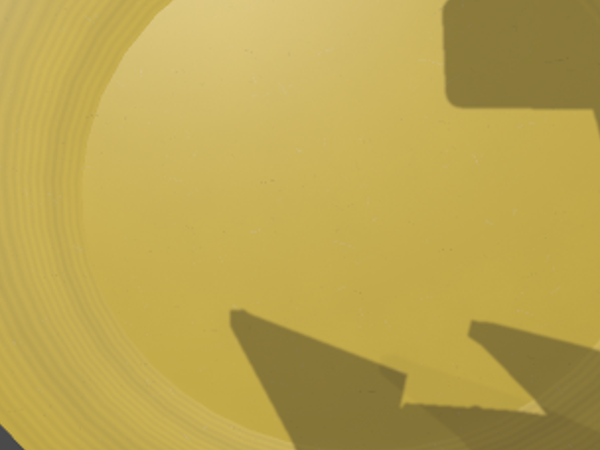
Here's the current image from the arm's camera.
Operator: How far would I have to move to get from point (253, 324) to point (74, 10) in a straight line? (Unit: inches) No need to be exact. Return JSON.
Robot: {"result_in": 4}
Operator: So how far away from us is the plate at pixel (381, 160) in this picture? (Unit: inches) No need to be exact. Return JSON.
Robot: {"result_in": 7}
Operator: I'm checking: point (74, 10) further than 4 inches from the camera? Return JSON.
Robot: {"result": true}
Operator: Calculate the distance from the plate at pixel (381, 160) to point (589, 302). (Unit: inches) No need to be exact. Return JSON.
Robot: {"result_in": 3}
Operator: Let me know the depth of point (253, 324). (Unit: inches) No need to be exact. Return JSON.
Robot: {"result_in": 8}
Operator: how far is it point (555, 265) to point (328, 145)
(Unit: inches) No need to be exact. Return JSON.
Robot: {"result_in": 3}
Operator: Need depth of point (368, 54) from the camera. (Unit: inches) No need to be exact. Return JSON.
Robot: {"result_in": 6}
